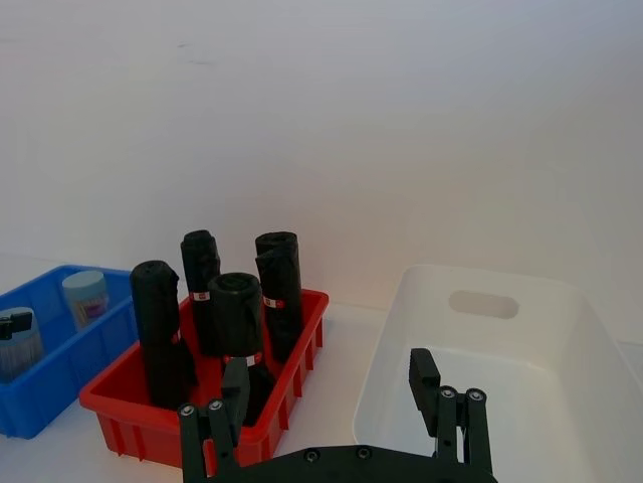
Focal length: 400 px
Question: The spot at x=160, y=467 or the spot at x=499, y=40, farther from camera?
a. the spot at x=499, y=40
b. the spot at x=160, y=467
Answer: a

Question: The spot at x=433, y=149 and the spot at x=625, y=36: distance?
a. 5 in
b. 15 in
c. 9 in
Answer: c

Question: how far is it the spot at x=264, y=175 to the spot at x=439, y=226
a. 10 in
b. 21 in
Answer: a

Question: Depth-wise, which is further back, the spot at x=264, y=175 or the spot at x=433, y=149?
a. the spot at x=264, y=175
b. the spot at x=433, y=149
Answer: a

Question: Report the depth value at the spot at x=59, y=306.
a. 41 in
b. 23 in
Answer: b

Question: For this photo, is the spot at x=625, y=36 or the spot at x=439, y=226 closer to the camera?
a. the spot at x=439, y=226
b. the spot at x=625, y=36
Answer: b

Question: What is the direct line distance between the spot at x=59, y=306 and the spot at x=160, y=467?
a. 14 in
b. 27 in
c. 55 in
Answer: a

